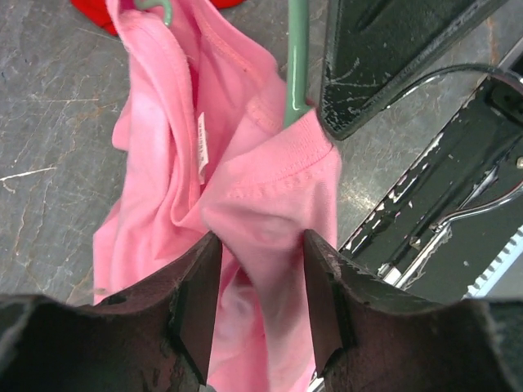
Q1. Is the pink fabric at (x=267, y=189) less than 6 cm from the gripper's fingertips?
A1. Yep

